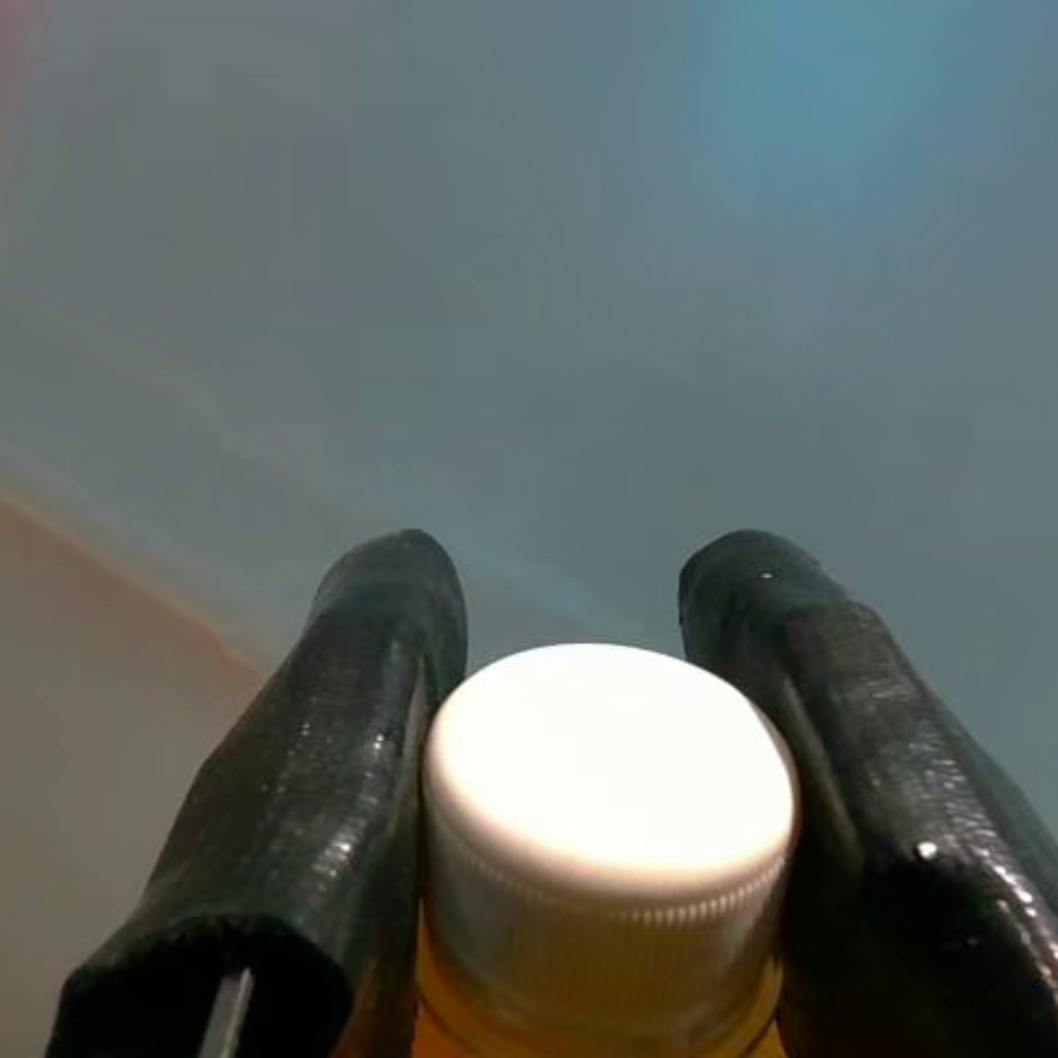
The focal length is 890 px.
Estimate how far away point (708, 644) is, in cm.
8.8
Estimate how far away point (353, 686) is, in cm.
6.7
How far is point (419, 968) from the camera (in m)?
0.07
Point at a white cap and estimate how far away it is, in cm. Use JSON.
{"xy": [607, 805], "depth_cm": 6.2}
